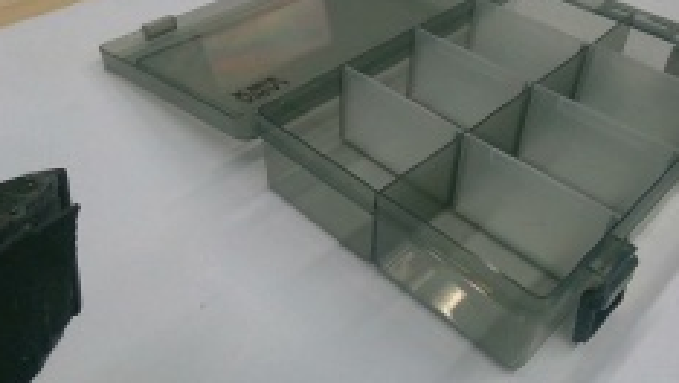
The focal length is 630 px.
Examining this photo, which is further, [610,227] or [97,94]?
[97,94]

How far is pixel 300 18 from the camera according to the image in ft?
1.252

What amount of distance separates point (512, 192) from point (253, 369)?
11.2 cm

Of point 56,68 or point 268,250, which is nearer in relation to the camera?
point 268,250

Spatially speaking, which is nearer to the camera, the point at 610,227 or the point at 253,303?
the point at 610,227

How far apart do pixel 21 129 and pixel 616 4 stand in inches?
12.30

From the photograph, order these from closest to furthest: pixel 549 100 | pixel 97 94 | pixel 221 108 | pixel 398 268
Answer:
1. pixel 398 268
2. pixel 549 100
3. pixel 221 108
4. pixel 97 94

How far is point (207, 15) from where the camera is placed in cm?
38.1

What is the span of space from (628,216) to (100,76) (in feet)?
0.868

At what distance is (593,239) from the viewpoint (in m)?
0.220

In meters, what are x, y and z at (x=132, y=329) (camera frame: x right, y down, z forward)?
(-0.073, 0.048, 0.223)

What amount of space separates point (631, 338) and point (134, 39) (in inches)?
11.45

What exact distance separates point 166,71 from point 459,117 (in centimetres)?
15.8

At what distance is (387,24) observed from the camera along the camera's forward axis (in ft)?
1.242

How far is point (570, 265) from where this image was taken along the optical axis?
233 mm

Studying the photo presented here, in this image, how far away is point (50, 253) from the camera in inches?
3.11

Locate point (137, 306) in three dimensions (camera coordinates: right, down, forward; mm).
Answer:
(-73, 41, 230)

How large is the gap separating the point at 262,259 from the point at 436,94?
4.83 inches

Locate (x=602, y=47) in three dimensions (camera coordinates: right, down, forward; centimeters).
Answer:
(12.0, -6.6, 28.5)

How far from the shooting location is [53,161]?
0.935 feet

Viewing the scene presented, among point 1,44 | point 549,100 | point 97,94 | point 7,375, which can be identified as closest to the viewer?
point 7,375

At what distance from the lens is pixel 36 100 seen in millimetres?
319

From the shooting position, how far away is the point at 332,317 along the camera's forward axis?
229mm
